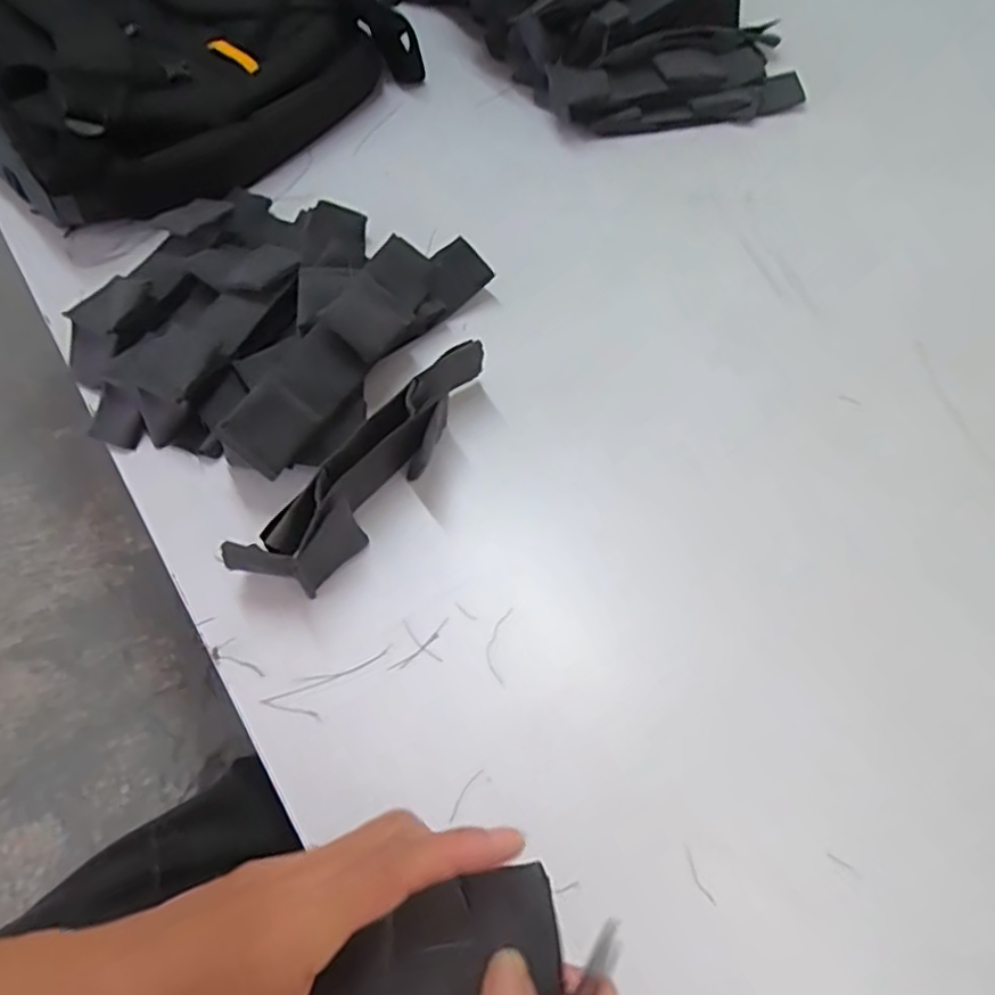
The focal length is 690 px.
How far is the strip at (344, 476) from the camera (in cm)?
43.3
